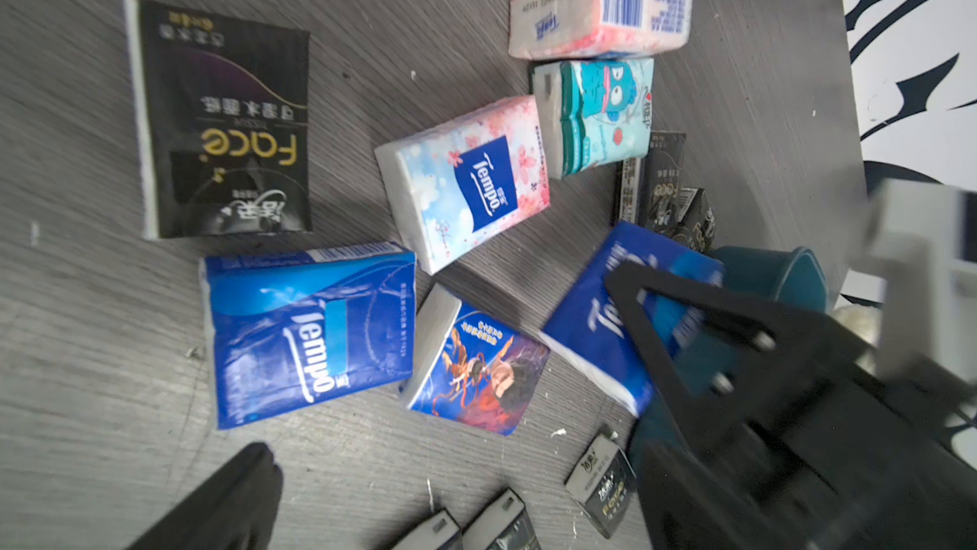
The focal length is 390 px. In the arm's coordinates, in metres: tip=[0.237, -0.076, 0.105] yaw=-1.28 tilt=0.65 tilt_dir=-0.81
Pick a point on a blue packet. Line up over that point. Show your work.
Blue packet: at (311, 314)
Where the gripper would land: (353, 359)
Error right in the image ≈ -0.014 m
Error up in the image ≈ 0.019 m
Image right, in the arm's axes = (cos(yaw), sin(yaw)) = (cos(-1.28), sin(-1.28)) = (0.287, -0.958)
Image up, in the arm's axes = (-sin(yaw), cos(yaw)) = (0.958, 0.287)
Move = error right × image right + error up × image up = -0.014 × (0.287, -0.958) + 0.019 × (0.958, 0.287) = (0.014, 0.019) m
Goal = tip + move = (0.237, -0.076) + (0.014, 0.019) = (0.251, -0.057) m
Distance to move = √(0.014² + 0.019²) = 0.024 m
Lined up already (within 0.02 m)? 0.024 ≥ 0.02, so no
